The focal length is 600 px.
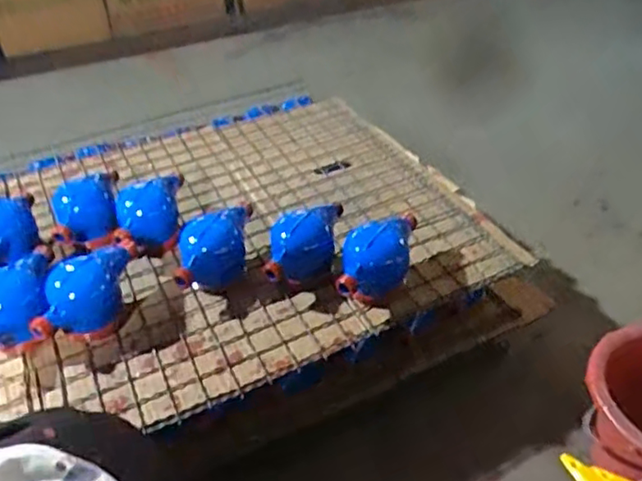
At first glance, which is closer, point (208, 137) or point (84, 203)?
point (84, 203)

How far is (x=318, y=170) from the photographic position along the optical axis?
99.0cm

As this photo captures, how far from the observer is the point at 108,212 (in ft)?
2.641

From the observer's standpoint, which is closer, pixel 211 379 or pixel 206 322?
pixel 211 379

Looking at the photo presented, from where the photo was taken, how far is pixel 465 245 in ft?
2.757

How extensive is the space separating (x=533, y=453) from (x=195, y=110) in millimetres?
797

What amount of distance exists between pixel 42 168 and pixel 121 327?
17.48 inches

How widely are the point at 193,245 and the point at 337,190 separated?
28.5cm

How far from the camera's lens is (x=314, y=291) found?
0.771 meters

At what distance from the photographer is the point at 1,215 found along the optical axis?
793 mm

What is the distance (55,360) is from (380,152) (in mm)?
608

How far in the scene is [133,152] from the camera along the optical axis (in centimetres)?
102.5

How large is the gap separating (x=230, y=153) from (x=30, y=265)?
386 millimetres

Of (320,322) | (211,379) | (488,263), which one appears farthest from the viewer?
(488,263)

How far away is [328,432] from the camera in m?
0.729

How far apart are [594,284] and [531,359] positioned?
31.1 cm

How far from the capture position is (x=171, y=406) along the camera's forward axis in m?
0.649

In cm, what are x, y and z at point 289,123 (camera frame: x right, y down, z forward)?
(-5.8, -21.4, 109.0)

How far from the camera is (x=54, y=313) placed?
2.252ft

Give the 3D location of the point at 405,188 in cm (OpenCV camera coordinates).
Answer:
(13.5, -8.4, 95.9)

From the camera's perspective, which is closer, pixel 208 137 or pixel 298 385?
pixel 298 385

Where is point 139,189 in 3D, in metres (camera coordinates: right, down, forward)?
(-0.249, -0.070, 0.815)

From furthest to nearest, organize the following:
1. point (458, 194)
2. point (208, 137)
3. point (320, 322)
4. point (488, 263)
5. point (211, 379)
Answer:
point (208, 137) → point (458, 194) → point (488, 263) → point (320, 322) → point (211, 379)
